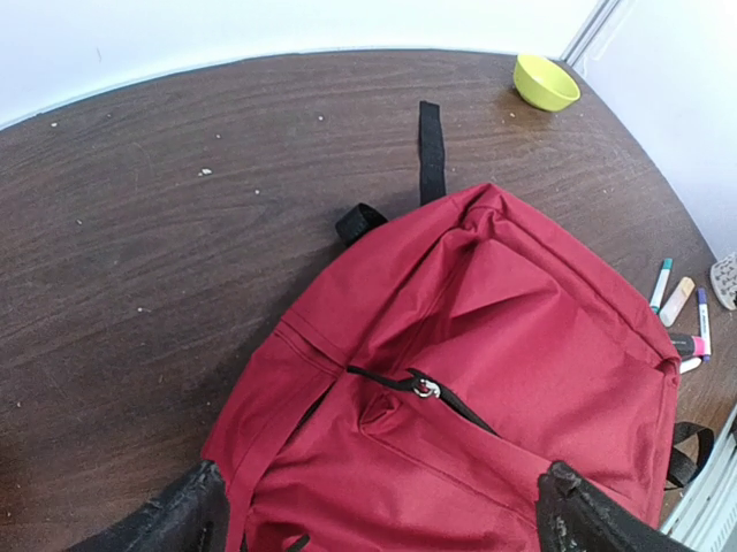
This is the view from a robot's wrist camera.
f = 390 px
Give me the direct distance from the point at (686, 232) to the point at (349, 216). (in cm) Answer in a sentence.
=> A straight line from the point at (686, 232) to the point at (349, 216) would be 60 cm long.
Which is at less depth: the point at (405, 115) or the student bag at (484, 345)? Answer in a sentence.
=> Weighing the point at (405, 115) against the student bag at (484, 345) for camera distance, the nearer is the student bag at (484, 345).
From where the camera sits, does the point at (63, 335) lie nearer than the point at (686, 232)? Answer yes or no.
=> yes
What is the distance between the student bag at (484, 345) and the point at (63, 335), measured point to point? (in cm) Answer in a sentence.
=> The point at (63, 335) lies at a distance from the student bag at (484, 345) of about 31 cm.
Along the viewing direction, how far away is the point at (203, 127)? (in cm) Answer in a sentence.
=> The point at (203, 127) lies at roughly 35 cm from the camera.
